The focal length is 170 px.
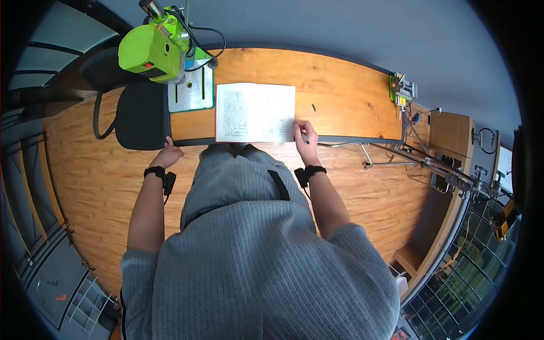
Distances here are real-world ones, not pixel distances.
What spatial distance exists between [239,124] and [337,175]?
4.635ft

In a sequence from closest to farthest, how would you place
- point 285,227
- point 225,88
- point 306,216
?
point 285,227 → point 306,216 → point 225,88

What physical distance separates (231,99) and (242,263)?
0.522 metres

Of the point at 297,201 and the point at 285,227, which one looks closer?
the point at 285,227

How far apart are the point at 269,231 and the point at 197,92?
0.515 meters

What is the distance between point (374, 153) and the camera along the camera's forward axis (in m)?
1.682

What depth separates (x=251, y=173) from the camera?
404mm

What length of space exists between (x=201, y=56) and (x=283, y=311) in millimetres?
723

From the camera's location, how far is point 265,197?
372mm

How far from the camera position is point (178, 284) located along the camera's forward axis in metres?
0.185

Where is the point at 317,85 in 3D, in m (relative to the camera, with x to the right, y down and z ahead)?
(0.228, -0.342, 0.617)

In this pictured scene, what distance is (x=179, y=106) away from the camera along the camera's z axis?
547 mm

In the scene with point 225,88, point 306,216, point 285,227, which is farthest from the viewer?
point 225,88

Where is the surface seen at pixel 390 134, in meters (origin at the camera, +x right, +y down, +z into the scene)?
(0.703, -0.193, 0.734)

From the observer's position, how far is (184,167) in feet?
4.700

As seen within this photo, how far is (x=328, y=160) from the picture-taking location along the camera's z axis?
5.230ft

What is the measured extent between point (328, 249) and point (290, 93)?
1.730 feet

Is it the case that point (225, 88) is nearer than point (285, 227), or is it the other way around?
point (285, 227)

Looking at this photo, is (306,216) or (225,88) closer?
(306,216)

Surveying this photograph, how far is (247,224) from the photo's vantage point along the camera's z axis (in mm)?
274

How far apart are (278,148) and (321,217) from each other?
3.808 ft

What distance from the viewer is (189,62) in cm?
49.6

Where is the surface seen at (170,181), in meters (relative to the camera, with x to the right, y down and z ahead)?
(-0.274, 0.033, 0.476)
